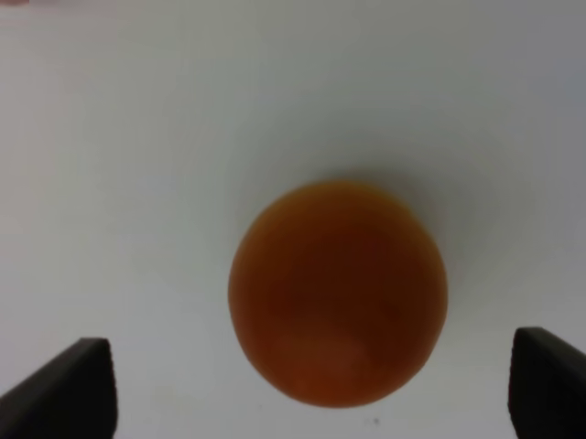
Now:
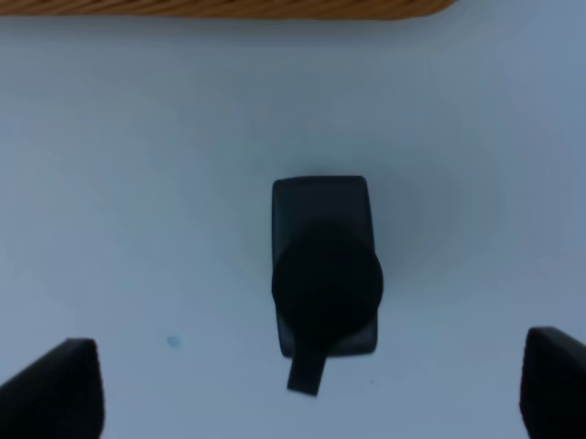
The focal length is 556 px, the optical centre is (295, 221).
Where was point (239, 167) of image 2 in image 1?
out of view
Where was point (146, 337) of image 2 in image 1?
[548, 117]
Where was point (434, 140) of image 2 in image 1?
out of view
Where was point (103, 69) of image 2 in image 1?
out of view
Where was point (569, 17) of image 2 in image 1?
out of view
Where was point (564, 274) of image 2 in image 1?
out of view
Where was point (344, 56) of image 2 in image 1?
out of view
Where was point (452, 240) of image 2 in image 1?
out of view
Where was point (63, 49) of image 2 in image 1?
out of view
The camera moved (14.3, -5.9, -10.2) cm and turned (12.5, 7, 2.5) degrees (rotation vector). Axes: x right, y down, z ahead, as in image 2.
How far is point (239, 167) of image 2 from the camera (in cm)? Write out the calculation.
Same point in image 1: out of view, so can't triangulate
Depth ≈ 31.4 cm
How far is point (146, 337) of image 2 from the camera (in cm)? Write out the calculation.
Same point in image 1: (548, 117)
Lens distortion: small
With the camera's turn undone = (548, 117) rotated by (-12.5, -7, -2.5) degrees = (464, 233)
Shift in x = 464 − 146 = 318 px
Pixels from centre = 464 − 295 = 169 px
Depth = (focal length × move right − pixels from centre × move ahead) / shift = (556 × 14.3 − 169 × (-10.2)) / 318 = (7950.8 − (-1723.8)) / 318 = 9674.6 / 318 = 30.4 cm
